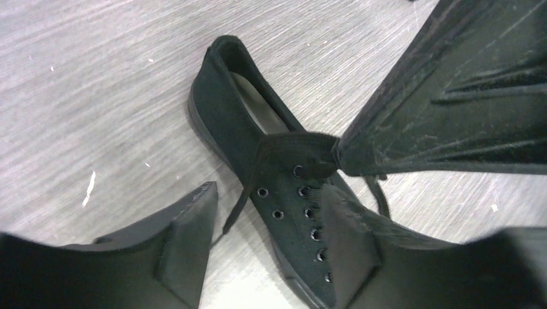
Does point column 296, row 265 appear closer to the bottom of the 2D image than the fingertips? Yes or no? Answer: Yes.
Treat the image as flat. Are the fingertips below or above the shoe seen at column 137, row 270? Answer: Above.
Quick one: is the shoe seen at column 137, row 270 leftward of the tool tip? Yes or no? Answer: Yes.
